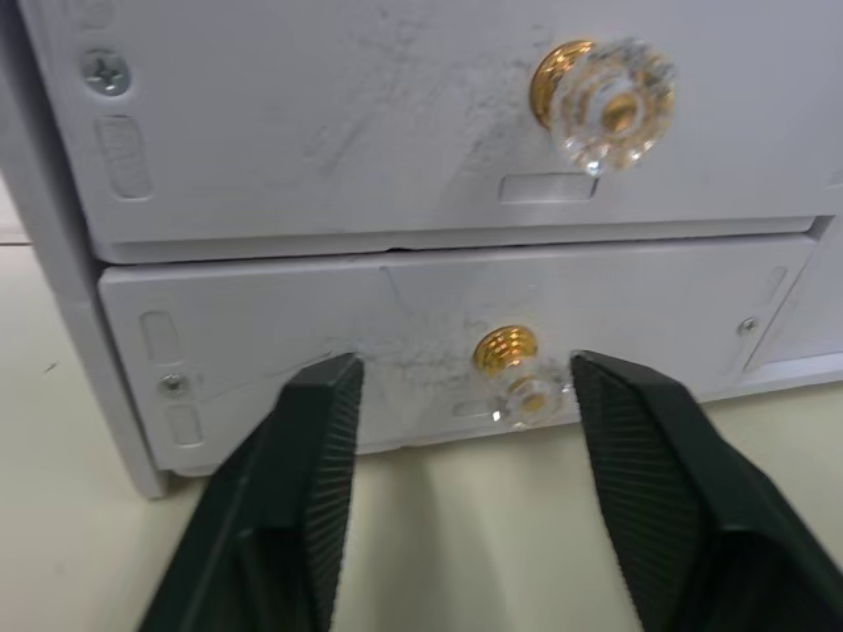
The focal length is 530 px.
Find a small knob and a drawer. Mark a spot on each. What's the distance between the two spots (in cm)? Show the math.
Small knob: pixel (601, 98), depth: about 7.8 cm
Drawer: pixel (232, 328), depth: about 9.9 cm
Offset across the image: about 7.2 cm
Depth offset = 9.9 - 7.8 = 2.1 cm
Total distance = sqrt(offset across the image^2 + depth offset^2) = sqrt(7.2^2 + 2.1^2) = 7.5 cm
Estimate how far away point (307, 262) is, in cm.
9.7
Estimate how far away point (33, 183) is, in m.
0.08
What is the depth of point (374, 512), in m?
0.12
